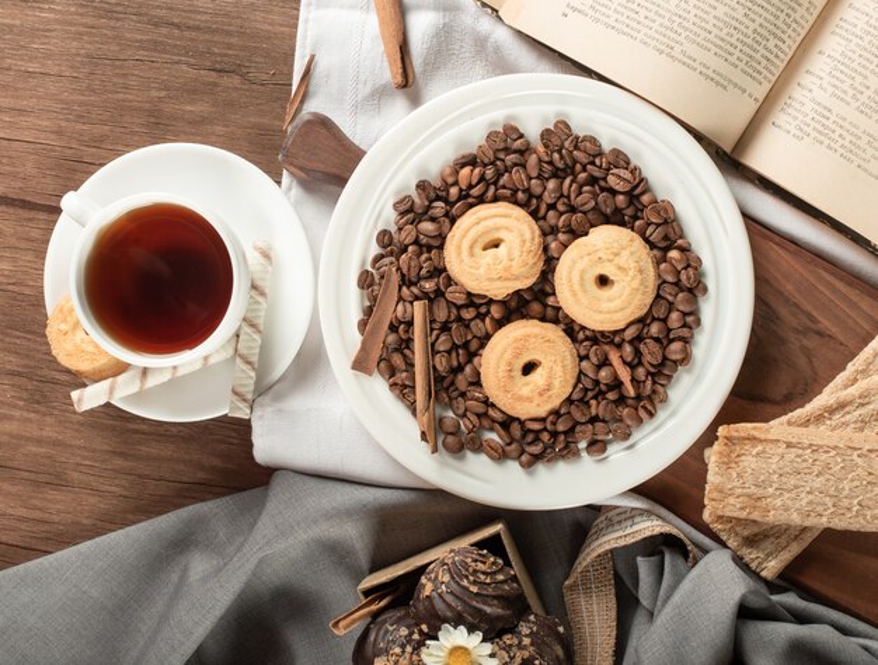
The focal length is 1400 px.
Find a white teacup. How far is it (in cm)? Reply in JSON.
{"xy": [114, 215], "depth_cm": 74.9}
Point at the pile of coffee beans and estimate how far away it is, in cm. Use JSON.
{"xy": [473, 319], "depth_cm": 78.6}
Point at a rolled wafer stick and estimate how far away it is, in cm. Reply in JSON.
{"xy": [251, 331], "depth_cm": 77.3}
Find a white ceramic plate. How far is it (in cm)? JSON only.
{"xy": [664, 176], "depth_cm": 77.3}
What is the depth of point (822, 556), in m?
0.81
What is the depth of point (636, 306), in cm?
76.2
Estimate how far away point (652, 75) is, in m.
0.78
